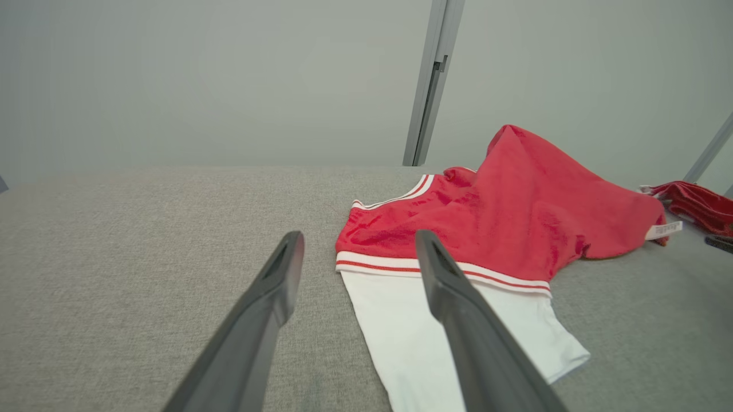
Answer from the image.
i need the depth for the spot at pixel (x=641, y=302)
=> approx. 223 millimeters
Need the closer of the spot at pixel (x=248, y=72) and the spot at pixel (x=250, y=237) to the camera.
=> the spot at pixel (x=250, y=237)
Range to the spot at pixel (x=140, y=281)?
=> approx. 195 millimeters
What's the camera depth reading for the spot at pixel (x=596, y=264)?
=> approx. 257 millimeters
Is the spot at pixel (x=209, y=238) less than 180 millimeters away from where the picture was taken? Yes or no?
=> no
